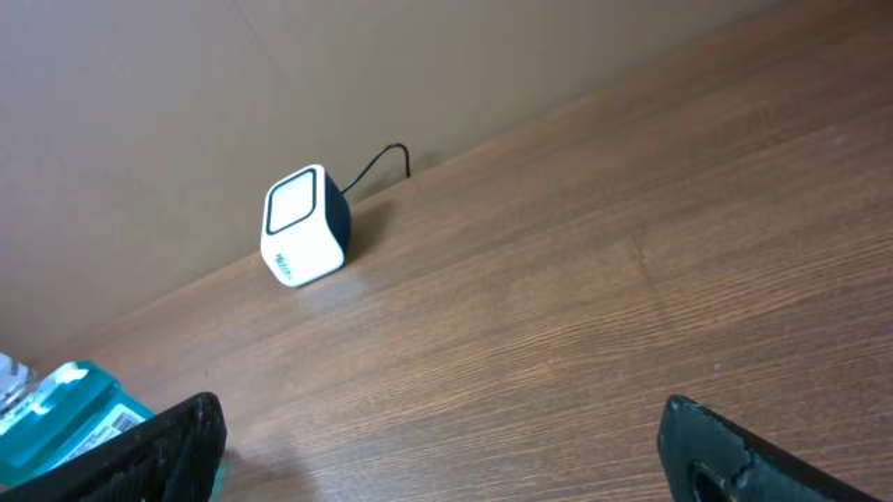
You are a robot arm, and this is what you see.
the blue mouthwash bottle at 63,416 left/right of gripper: left
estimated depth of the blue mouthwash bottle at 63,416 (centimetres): 28
